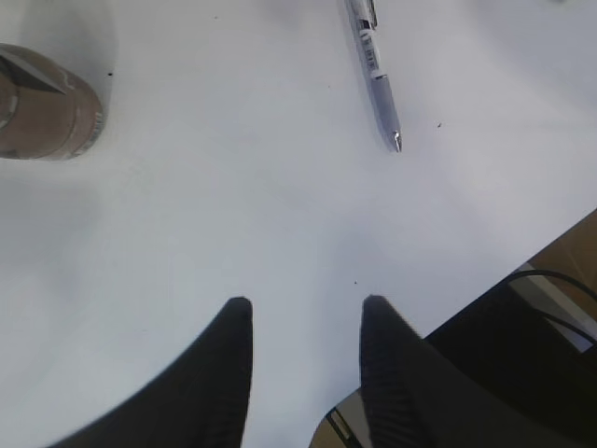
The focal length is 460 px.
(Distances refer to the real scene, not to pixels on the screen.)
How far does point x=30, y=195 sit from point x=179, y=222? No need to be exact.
~99 millimeters.
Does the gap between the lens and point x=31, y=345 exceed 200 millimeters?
Yes.
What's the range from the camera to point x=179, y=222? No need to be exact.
~326 millimeters.
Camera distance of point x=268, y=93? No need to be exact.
~325 millimeters.
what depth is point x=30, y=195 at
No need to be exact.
~311 millimeters.
